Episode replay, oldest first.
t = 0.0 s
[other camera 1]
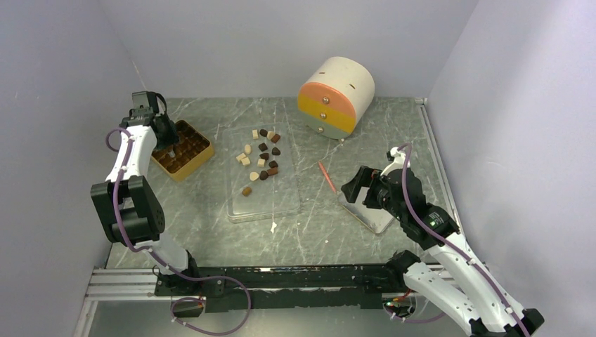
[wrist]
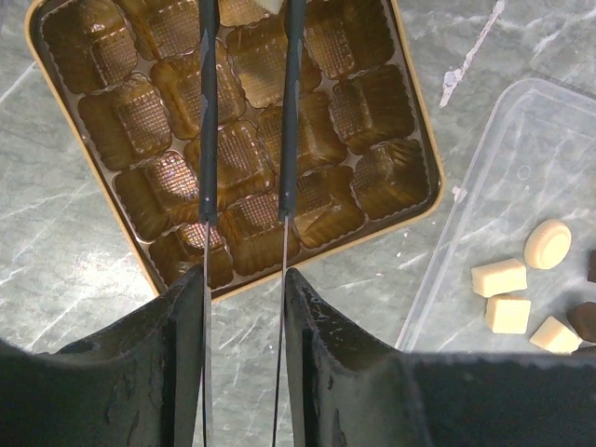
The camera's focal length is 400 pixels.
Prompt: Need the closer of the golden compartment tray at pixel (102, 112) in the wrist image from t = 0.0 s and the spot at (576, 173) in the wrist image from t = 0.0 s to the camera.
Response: The golden compartment tray at pixel (102, 112) in the wrist image from t = 0.0 s

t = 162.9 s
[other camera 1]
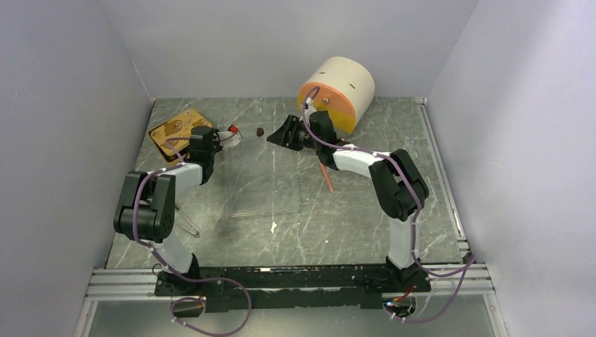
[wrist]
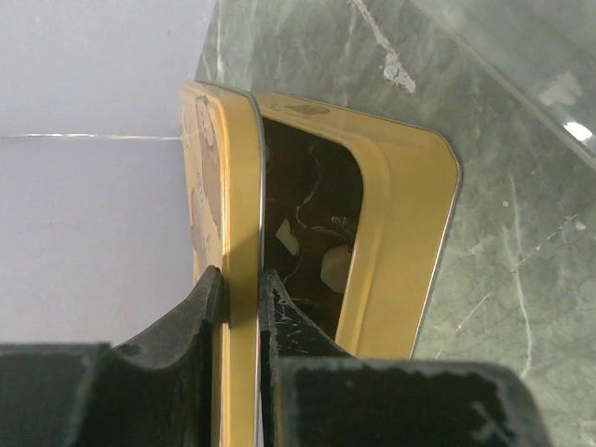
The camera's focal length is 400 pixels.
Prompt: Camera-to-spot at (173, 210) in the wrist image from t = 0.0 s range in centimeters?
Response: 25.9cm

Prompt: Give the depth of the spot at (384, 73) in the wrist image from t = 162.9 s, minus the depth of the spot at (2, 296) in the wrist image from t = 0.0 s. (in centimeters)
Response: -4.9cm

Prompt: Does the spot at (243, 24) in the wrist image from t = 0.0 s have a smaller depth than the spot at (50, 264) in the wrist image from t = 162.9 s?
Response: Yep

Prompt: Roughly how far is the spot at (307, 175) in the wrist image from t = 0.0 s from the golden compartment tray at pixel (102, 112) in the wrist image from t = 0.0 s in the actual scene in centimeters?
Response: 13.0cm

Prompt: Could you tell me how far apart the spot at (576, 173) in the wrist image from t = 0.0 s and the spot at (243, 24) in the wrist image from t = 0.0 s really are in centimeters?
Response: 26.7cm

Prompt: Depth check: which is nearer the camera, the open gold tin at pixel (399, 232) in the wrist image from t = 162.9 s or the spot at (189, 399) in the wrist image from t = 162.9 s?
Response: The spot at (189, 399) in the wrist image from t = 162.9 s

